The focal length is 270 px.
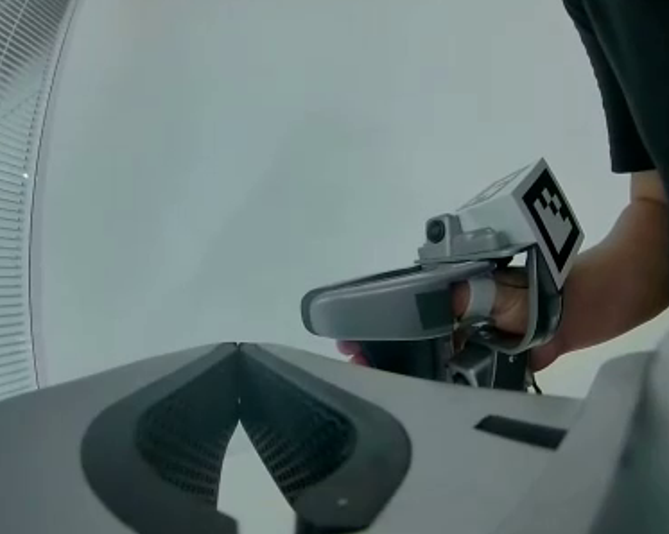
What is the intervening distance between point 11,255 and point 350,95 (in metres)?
0.954

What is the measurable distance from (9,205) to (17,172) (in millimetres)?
84

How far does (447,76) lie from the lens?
0.668 metres

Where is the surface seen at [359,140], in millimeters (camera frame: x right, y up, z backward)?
(78, 320, -667)

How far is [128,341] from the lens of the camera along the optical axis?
0.664m

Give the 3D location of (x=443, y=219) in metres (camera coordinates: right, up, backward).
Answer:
(0.084, 0.033, -0.209)

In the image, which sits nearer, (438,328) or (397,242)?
(438,328)

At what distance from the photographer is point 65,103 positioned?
40.4cm

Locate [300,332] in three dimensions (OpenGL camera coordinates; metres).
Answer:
(-0.080, -0.165, -0.688)

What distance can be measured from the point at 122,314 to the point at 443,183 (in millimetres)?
973

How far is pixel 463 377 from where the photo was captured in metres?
0.184

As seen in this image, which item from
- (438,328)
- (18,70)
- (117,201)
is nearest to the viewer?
(438,328)

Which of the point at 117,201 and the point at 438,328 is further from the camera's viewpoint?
the point at 117,201

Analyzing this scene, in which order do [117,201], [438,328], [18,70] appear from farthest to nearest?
1. [117,201]
2. [18,70]
3. [438,328]

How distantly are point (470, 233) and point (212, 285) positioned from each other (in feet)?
2.092

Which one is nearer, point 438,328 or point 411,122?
point 438,328

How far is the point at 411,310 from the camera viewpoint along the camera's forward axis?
0.475 ft

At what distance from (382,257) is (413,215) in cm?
12.6

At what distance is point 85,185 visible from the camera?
0.515 m

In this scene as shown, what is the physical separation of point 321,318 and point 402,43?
2.870 feet

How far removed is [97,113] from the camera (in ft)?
1.721

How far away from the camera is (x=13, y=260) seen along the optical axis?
0.334 m

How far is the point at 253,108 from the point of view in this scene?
2.128ft
